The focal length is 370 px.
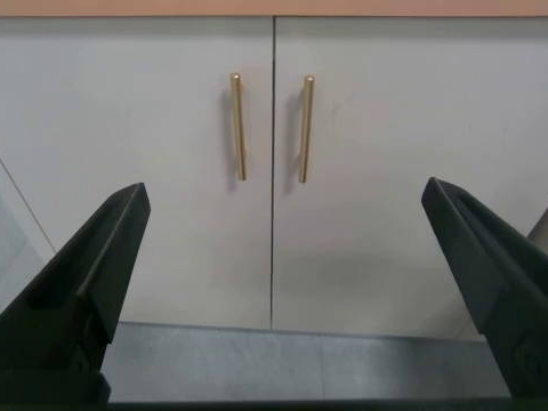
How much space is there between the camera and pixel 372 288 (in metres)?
0.675

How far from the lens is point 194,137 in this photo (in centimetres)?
45.7

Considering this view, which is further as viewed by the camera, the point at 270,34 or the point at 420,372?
the point at 420,372

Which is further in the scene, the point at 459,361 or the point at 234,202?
the point at 459,361

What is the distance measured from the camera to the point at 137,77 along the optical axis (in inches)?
15.84

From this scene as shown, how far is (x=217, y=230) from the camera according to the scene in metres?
0.573

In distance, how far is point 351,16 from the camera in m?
0.357

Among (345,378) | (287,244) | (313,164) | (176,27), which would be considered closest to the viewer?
(176,27)

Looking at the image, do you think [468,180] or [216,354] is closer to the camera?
[468,180]

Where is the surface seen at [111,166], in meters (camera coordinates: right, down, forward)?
(-0.220, -0.053, 0.487)

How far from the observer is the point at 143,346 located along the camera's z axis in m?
0.837

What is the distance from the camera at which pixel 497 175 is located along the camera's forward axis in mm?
495

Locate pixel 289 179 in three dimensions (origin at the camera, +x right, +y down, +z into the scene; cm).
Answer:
(2.0, -3.5, 50.3)

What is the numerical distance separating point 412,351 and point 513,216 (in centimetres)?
45.4

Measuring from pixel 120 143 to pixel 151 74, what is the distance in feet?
0.357

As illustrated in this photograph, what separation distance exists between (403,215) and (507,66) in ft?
0.752

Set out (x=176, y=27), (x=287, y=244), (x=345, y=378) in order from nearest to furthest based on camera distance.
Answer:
(x=176, y=27) → (x=287, y=244) → (x=345, y=378)

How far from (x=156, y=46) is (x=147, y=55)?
15 mm

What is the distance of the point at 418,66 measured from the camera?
393 millimetres

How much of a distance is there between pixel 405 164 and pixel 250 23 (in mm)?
263

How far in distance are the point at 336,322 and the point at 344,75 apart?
1.715 ft

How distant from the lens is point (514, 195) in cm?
52.1

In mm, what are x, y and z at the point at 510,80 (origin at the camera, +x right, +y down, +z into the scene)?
(256, -135, 404)
